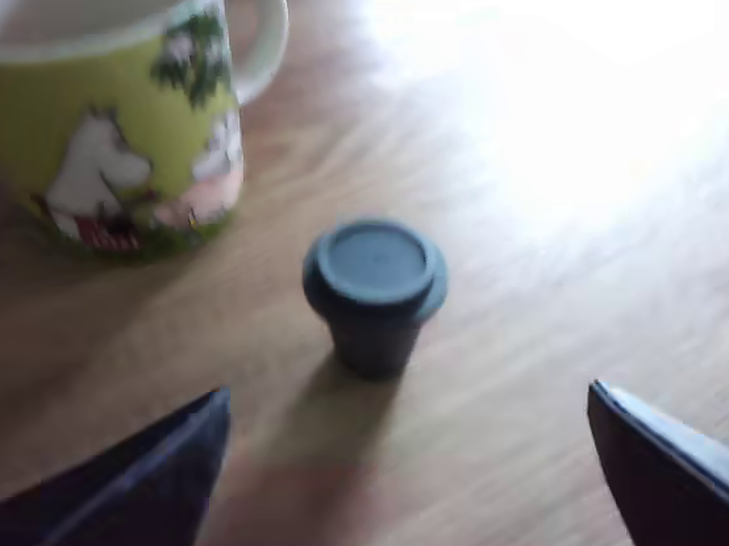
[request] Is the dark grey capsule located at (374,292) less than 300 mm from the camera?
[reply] Yes.
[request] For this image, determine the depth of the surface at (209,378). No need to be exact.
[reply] About 171 mm.
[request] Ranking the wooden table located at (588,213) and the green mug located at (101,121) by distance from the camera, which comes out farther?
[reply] The wooden table.
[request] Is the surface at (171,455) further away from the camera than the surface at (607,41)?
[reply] No.
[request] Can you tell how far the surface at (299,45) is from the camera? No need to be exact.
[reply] About 290 mm.
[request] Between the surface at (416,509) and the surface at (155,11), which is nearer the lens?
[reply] The surface at (416,509).
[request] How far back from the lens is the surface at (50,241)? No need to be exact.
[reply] About 205 mm.
